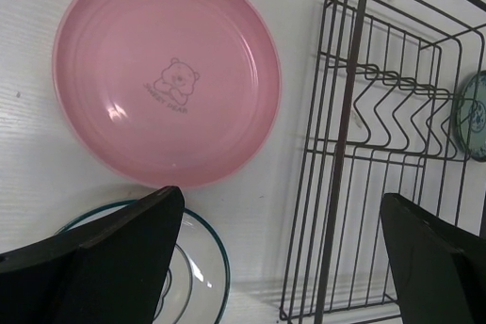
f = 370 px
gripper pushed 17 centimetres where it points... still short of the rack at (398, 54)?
Yes.
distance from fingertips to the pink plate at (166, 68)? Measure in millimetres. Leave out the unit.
238
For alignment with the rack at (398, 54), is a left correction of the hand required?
No.
